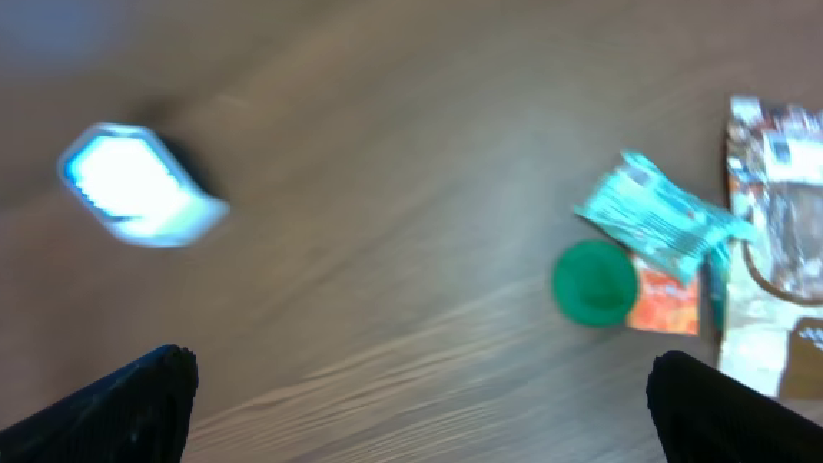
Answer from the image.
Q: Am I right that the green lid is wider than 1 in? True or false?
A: true
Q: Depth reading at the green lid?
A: 14.0 in
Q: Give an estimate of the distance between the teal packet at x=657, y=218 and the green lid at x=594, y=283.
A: 3.6 in
